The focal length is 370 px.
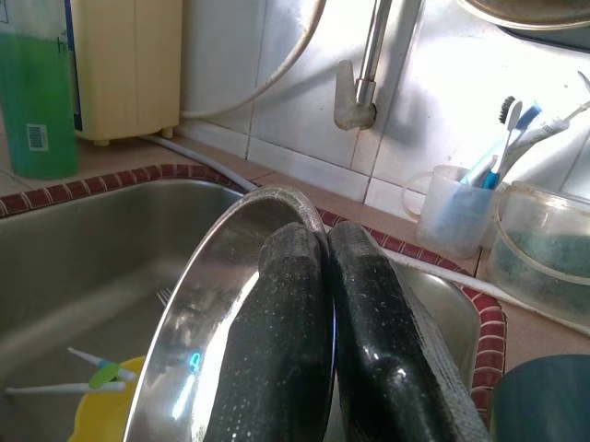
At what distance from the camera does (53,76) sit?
0.349 metres

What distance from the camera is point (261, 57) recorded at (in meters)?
0.495

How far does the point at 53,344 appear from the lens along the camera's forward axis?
0.376 meters

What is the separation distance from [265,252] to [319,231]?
0.074 ft

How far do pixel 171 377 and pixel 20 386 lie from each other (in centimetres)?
24.1

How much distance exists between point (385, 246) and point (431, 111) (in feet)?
0.522

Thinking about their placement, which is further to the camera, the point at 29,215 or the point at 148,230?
the point at 148,230

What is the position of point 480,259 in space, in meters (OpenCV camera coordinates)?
(0.187, 0.043, 0.376)

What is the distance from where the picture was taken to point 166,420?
0.630ft

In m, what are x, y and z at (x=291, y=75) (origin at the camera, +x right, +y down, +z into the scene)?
(-0.006, -0.183, 0.479)

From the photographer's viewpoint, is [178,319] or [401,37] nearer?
[178,319]

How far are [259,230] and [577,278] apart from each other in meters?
0.257

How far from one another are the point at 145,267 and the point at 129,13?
0.308 meters

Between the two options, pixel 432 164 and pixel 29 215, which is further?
pixel 432 164

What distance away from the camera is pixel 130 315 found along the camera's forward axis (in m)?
0.442

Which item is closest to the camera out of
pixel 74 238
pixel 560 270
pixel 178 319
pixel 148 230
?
pixel 178 319

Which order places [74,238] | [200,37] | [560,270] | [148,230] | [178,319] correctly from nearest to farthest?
[178,319] → [560,270] → [74,238] → [148,230] → [200,37]

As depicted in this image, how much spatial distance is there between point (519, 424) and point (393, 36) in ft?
1.253

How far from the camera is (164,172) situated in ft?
1.537

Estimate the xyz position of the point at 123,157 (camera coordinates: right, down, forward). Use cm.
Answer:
(-22.0, -7.6, 47.1)

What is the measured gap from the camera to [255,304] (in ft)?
0.217

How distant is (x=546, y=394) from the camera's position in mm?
150

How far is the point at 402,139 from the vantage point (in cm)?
43.4
